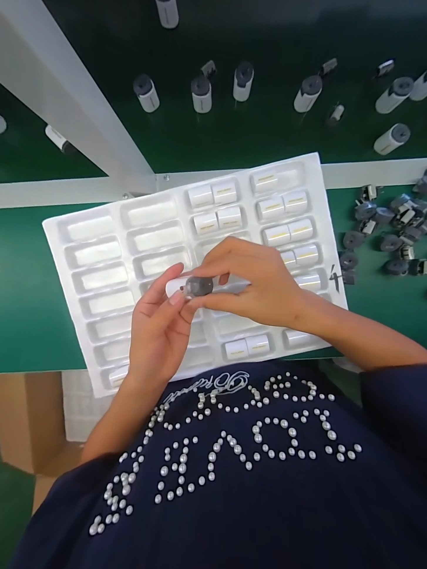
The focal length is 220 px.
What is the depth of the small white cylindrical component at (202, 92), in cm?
35.9
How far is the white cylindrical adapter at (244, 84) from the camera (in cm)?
35.8
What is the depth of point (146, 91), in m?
0.34
